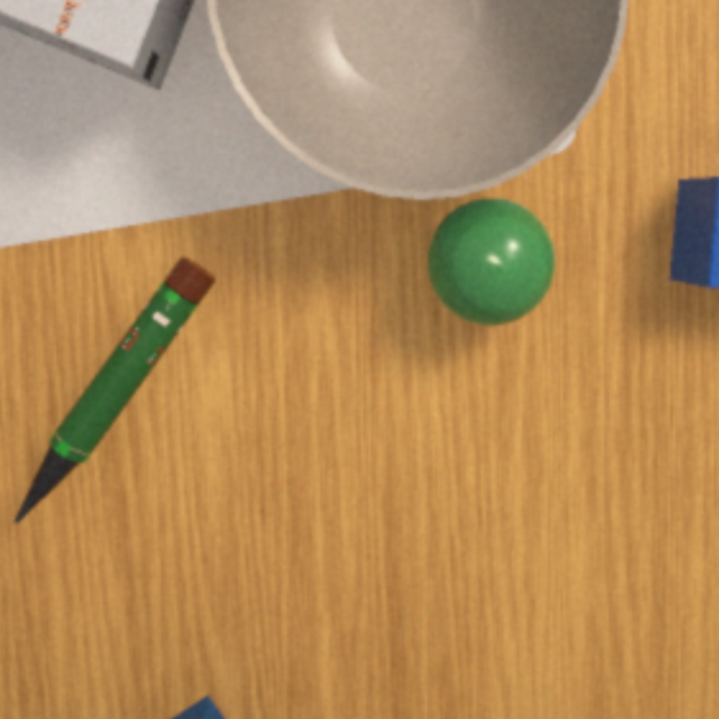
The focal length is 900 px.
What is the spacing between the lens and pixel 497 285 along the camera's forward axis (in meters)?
0.368

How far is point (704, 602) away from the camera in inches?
18.13

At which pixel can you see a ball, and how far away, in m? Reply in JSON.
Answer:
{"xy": [492, 262], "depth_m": 0.366}

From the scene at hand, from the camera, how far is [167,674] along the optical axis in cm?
44.6

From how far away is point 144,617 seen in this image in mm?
441

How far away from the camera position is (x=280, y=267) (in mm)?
416

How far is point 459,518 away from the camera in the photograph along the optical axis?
443 millimetres

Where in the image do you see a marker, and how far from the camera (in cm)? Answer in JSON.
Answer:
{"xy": [121, 377], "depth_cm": 40.1}

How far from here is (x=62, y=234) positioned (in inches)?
15.93
